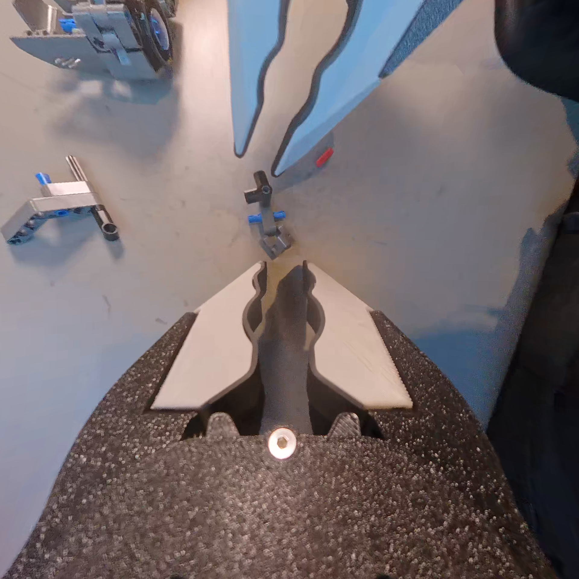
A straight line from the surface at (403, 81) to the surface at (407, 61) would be 2 centimetres long.
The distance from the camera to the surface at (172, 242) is 15 centimetres.
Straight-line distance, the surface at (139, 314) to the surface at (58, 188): 8 centimetres.
